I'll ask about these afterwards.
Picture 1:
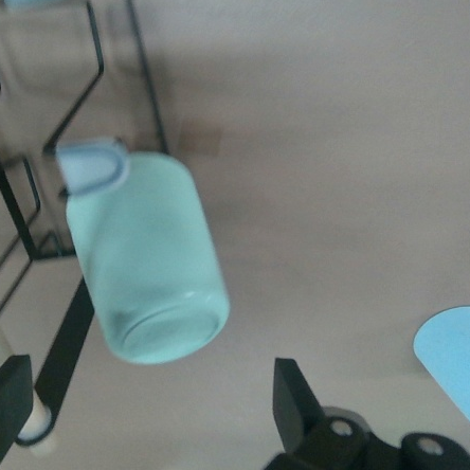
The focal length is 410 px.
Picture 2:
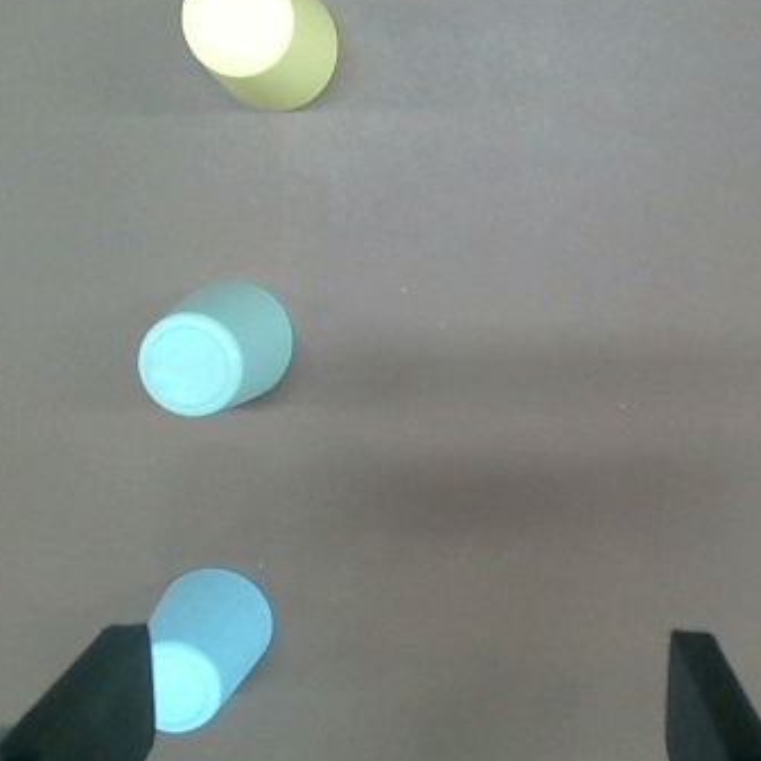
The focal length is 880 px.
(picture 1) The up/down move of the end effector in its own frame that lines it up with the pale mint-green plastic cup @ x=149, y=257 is 1.4 inches up.
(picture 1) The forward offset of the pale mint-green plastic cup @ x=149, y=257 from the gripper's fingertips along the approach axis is 1.7 inches.
